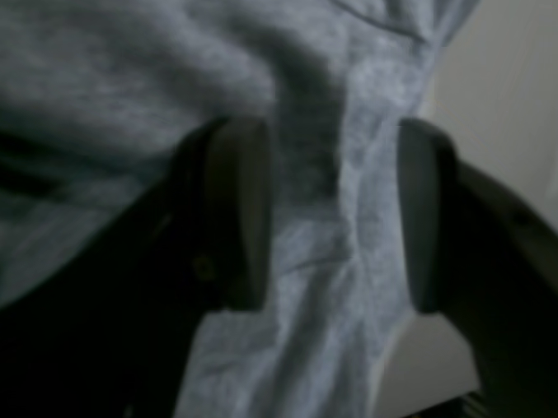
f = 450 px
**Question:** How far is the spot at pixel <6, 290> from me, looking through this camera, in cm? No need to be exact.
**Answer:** That's 11 centimeters.

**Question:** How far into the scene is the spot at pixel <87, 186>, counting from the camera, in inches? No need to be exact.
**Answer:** The spot at pixel <87, 186> sits about 4 inches away.

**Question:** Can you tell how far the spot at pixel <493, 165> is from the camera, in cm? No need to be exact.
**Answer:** The camera is 23 centimeters from the spot at pixel <493, 165>.

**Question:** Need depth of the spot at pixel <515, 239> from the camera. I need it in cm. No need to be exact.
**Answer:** 7 centimeters or so.

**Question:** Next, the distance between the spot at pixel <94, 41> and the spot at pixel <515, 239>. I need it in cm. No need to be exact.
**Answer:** About 10 centimeters apart.

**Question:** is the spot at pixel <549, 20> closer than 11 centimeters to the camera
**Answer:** no

